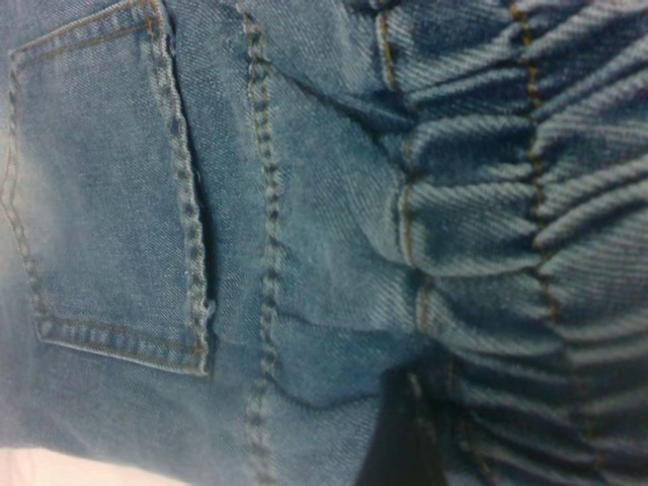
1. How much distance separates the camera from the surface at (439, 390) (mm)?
It's roughly 115 millimeters from the lens.
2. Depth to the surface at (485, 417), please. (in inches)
Approximately 4.4 inches.
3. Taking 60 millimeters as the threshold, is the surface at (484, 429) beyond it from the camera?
Yes
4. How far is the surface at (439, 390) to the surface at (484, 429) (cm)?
Approximately 1.0 centimeters.
